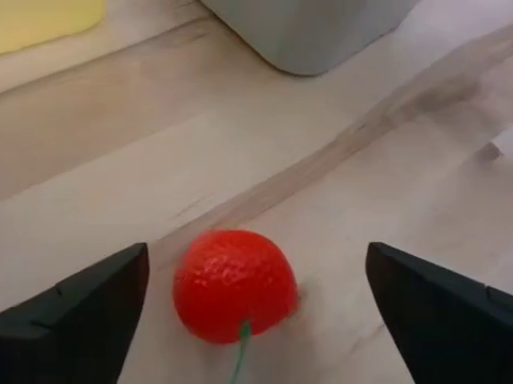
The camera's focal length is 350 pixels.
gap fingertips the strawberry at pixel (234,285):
13 mm
